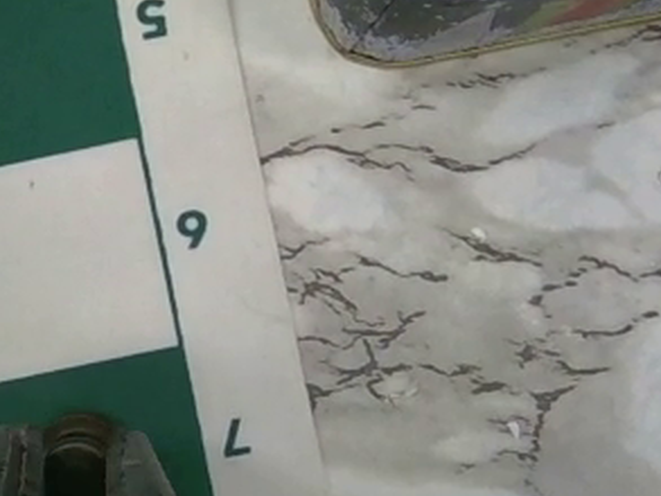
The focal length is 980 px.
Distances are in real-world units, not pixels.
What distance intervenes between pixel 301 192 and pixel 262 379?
0.03m

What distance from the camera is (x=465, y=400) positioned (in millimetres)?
182

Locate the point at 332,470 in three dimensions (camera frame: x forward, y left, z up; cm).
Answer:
(17.6, 0.0, -4.0)

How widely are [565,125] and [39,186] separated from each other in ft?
0.31

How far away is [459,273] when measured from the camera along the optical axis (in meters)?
0.18

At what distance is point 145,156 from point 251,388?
0.147 ft

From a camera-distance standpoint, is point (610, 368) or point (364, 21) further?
point (610, 368)

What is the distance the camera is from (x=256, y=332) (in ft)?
0.57

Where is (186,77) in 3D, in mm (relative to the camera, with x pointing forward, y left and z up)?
(173, 25, 30)

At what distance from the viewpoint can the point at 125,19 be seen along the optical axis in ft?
0.56

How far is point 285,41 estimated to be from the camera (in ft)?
0.58

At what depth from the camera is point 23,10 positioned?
0.17 metres

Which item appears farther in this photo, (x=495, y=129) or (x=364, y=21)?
(x=495, y=129)

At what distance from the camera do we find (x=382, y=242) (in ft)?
0.59

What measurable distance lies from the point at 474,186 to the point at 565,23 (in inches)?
1.18

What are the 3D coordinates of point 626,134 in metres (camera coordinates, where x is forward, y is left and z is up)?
(0.190, -0.050, 0.020)

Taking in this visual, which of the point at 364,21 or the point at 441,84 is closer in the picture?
the point at 364,21

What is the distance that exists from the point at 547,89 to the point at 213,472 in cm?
9.0

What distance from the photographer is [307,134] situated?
17.8cm

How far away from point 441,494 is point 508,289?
0.04 m

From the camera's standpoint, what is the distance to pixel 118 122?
0.17 metres
